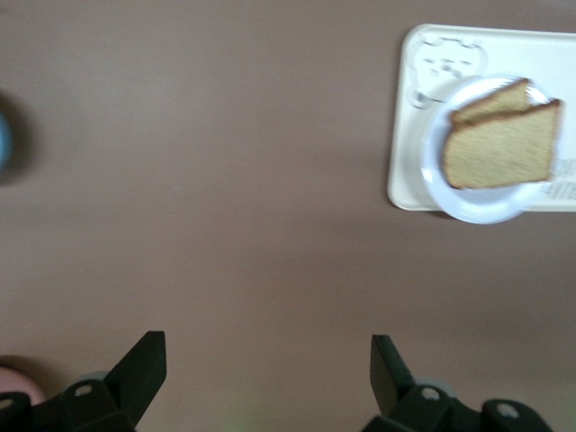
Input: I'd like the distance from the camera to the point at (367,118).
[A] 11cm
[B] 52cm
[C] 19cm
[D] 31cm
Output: B
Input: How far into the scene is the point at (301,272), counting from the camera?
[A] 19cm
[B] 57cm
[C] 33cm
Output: B
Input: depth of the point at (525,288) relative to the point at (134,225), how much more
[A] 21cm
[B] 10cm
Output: B
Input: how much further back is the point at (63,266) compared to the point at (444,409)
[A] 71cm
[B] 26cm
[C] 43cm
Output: C
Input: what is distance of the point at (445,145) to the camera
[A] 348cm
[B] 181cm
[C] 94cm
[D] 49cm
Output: D
